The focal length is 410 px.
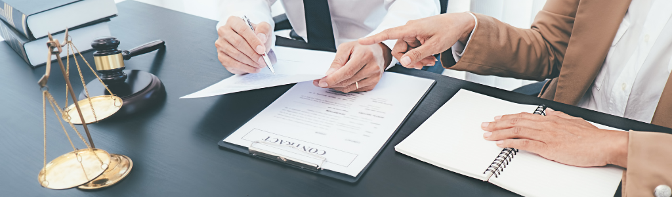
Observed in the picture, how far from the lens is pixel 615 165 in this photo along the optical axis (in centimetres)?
67

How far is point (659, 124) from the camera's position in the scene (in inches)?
36.6

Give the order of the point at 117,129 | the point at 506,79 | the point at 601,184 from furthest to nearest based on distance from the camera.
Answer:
1. the point at 506,79
2. the point at 117,129
3. the point at 601,184

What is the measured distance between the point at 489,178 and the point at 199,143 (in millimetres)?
525

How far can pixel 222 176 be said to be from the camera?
0.69 meters

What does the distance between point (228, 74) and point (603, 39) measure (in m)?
0.99

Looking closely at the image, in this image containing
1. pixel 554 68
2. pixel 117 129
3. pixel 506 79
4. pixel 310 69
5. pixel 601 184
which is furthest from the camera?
pixel 506 79

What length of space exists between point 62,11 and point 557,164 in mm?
1285

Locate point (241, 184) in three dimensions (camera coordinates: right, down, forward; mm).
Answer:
(-154, 140, 662)

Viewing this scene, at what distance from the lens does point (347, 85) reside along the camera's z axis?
3.14 feet

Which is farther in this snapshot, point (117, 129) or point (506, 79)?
point (506, 79)

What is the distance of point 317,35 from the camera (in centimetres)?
154

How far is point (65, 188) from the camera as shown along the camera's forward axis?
1.90ft

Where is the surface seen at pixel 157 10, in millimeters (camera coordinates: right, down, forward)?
(-725, -358, 1651)

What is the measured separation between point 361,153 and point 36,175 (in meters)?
0.56

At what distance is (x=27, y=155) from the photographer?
2.49 feet

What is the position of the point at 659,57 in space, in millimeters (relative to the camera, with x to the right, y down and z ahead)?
(799, -101, 1007)

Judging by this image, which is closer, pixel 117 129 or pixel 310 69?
pixel 117 129

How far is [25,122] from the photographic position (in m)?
0.88

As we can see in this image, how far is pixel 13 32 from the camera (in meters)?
1.20

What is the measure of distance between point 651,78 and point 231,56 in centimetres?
108

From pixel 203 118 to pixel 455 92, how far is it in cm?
56

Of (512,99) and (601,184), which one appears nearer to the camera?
(601,184)
